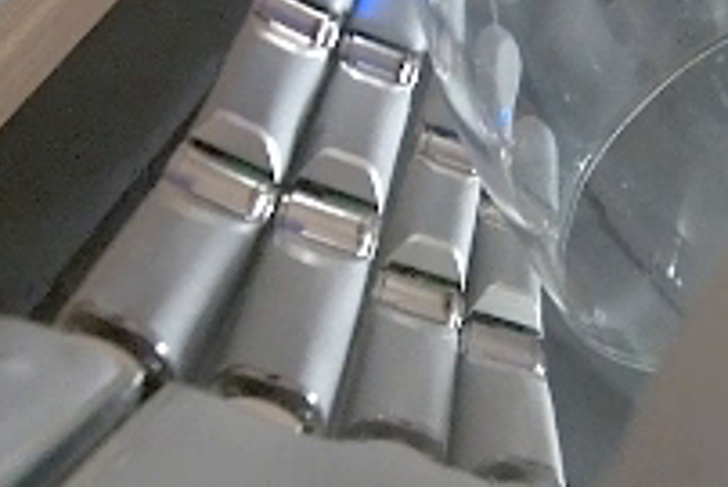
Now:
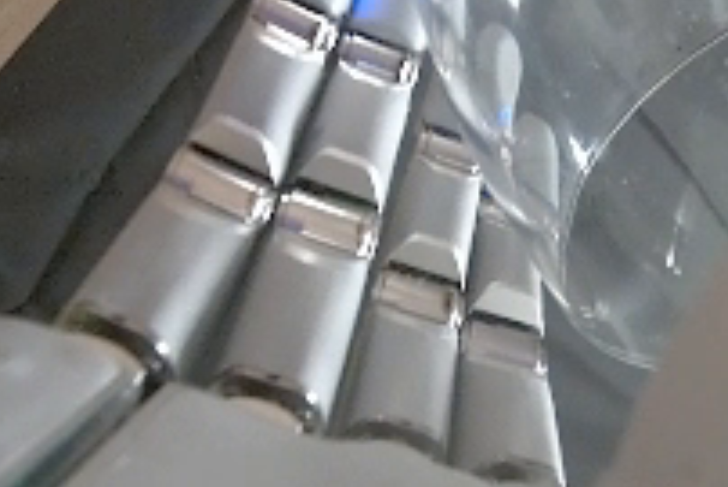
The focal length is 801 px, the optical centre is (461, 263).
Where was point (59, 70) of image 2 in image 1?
[7, 187]
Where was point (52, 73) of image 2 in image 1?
out of view
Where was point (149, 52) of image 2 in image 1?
[100, 168]
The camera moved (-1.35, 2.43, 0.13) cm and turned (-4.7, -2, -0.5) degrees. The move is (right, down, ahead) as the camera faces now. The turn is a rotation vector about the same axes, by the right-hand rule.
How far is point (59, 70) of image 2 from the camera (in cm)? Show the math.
In image 1: (7, 187)
Lens distortion: small, but non-square pixels can throw off triangulation
Depth by eye ≈ 50.0 cm
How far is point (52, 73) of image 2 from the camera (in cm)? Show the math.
In image 1: out of view, so can't triangulate
Depth by eye ≈ 49.9 cm
